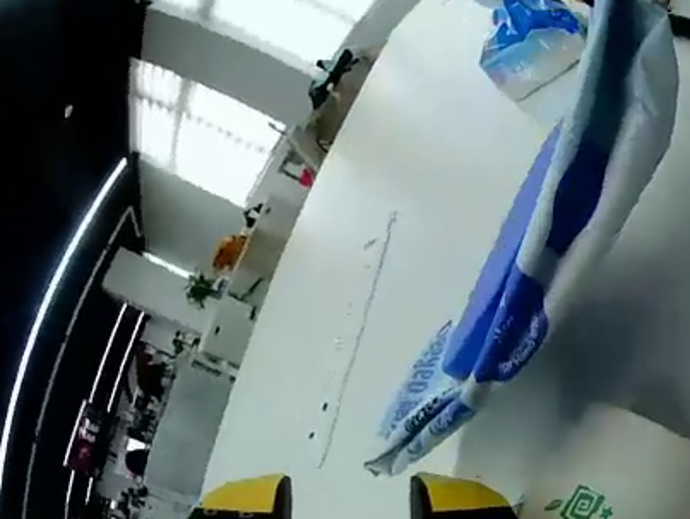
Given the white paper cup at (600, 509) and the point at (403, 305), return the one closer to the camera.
The white paper cup at (600, 509) is in front.

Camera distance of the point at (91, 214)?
It's roughly 367.6 cm from the lens.

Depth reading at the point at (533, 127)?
Roughly 26.2 cm from the viewpoint.

